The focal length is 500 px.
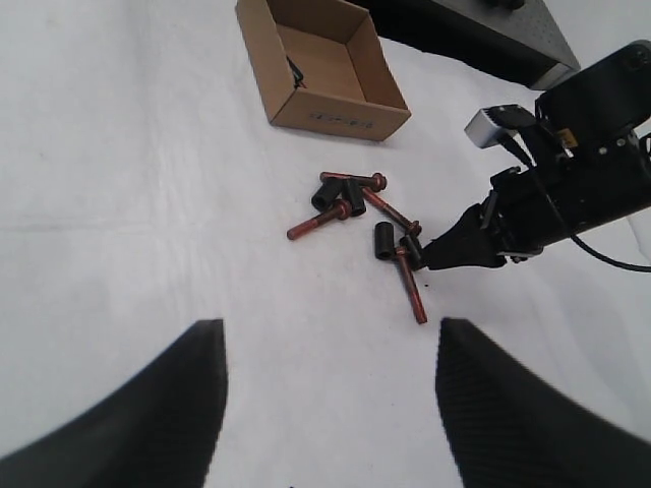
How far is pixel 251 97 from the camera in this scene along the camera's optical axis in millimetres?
491

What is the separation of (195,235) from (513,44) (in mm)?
693

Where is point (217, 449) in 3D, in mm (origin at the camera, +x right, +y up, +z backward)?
(-69, -144, -319)

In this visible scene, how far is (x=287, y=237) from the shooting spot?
43.3 centimetres

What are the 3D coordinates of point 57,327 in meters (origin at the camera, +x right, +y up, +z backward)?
(-0.159, -0.063, -0.301)

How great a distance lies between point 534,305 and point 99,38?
531 mm

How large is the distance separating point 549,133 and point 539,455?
12.78 inches

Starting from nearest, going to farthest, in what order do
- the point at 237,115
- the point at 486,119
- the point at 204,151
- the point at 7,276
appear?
the point at 7,276 < the point at 486,119 < the point at 204,151 < the point at 237,115

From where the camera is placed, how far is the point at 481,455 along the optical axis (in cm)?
9.4

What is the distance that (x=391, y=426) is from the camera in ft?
1.315

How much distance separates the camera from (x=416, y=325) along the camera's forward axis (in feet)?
1.546

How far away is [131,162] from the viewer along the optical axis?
38.2 centimetres

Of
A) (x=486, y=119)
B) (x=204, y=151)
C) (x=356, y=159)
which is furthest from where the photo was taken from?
(x=356, y=159)

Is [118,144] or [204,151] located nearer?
[118,144]

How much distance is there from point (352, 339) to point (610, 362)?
40.0 centimetres

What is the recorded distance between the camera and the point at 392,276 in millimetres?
484

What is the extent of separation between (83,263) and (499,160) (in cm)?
57.9

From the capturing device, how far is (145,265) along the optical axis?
350 mm

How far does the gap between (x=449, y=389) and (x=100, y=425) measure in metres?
0.070

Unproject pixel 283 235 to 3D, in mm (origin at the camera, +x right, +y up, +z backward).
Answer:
(-37, -11, -432)

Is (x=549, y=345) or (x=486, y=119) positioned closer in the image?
(x=486, y=119)

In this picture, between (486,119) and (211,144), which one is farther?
(211,144)

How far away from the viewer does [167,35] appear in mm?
465
